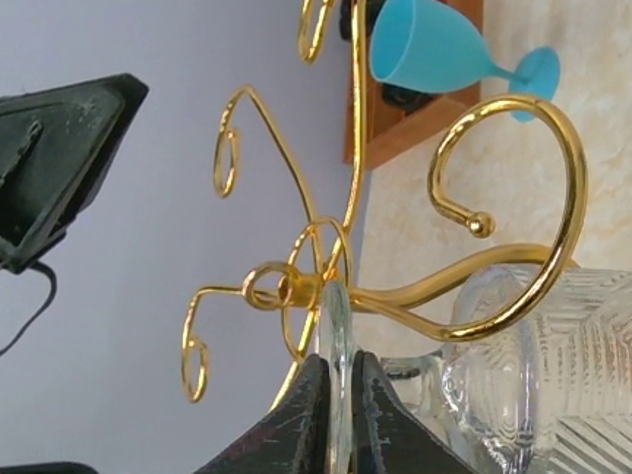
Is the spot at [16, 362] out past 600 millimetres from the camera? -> Yep
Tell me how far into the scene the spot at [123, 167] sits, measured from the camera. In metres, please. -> About 0.864 metres.
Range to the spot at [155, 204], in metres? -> Maybe 0.876 metres.
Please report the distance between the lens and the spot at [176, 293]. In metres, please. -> Roughly 0.882 metres from the viewpoint.
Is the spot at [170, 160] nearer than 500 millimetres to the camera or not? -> Nope
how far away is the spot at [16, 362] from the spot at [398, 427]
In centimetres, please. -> approx 82.0 centimetres
